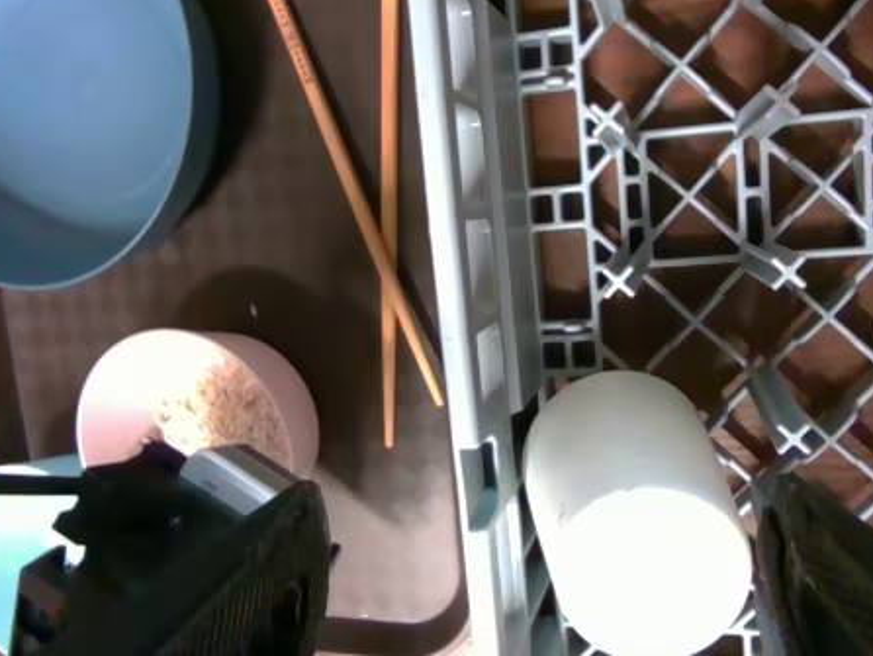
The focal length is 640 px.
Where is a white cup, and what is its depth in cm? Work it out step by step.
Location: (633, 508)
Endpoints: (543, 544), (728, 488)
Size in the image = √((728 - 543)² + (544 - 488)²) = 193 px
True size ≈ 5.8 cm
Distance = focal length · true size / size in the image = 640 · 5.8 / 193 = 19.2 cm
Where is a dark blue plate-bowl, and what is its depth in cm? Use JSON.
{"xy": [67, 69], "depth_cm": 33.6}
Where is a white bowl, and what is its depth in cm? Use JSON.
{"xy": [159, 355], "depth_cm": 31.6}
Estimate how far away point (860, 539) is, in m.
0.069
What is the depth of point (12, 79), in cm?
34.2
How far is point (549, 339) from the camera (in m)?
0.292
